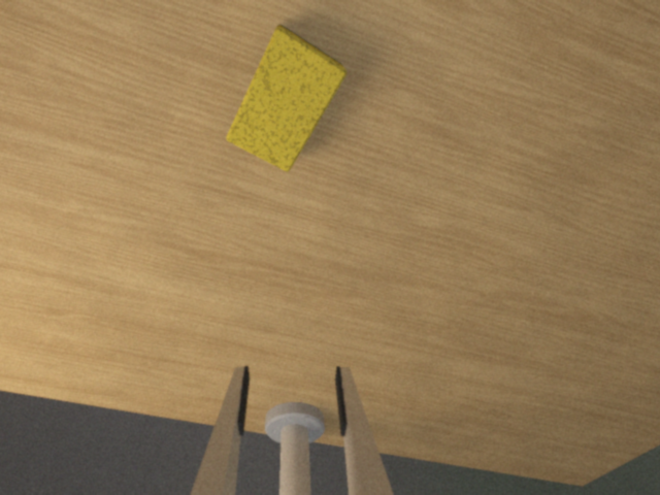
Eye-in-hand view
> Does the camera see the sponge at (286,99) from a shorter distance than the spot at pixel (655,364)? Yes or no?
yes
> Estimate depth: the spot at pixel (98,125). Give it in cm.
26.9cm
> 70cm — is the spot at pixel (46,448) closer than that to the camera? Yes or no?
no
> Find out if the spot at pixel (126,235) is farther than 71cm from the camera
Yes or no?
no
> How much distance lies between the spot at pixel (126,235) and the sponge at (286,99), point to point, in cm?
21.0cm
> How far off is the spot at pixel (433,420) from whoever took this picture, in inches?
22.5in
